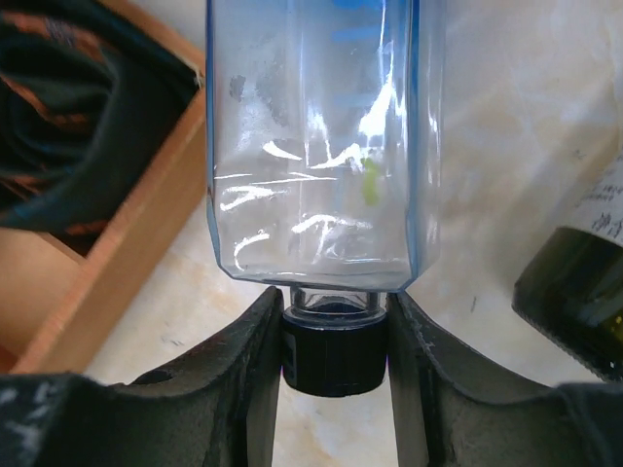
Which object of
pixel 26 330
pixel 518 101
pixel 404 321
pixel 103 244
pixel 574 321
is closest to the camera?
pixel 404 321

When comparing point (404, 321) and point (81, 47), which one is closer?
point (404, 321)

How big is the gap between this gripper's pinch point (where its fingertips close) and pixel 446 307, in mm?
70

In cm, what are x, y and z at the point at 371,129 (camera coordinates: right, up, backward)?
(1.6, 2.7, -11.0)

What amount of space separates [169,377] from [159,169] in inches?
3.90

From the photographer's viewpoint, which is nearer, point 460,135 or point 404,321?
point 404,321

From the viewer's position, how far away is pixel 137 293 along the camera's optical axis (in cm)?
21.1

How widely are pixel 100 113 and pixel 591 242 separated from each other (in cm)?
18.0

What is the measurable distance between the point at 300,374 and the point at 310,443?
4.21 inches

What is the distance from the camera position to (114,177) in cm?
14.5

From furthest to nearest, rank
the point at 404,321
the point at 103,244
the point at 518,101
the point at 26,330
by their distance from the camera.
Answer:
the point at 26,330
the point at 518,101
the point at 103,244
the point at 404,321

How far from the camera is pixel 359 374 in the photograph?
0.12 meters

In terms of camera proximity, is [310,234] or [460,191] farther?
[460,191]

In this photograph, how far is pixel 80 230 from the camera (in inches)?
6.26

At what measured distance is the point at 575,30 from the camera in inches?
6.95

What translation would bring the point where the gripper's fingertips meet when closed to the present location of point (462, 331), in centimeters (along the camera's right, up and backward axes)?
(6.1, -2.4, -4.3)

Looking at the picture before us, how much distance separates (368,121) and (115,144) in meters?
0.08

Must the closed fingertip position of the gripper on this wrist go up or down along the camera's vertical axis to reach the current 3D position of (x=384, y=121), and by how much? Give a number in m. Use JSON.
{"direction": "up", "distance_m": 0.051}

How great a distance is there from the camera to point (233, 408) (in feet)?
0.23

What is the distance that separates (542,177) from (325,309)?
0.419 ft

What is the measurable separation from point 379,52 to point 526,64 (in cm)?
11.1

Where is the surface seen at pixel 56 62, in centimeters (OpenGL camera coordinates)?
(-8.4, 5.6, -14.6)

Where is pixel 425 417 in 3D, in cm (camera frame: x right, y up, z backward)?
(2.0, -3.2, -7.1)

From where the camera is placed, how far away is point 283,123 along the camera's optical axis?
0.374 feet

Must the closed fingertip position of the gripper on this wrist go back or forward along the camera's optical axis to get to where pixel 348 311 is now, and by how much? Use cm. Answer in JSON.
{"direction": "back", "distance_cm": 2.8}

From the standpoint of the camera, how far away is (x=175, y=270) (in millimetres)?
209

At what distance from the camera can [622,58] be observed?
174 mm
